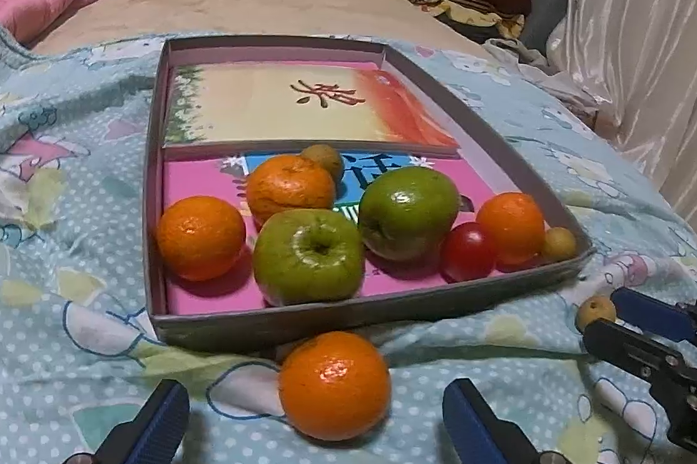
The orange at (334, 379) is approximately 3.6 centimetres in width.
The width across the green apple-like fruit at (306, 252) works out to 3.8 centimetres.
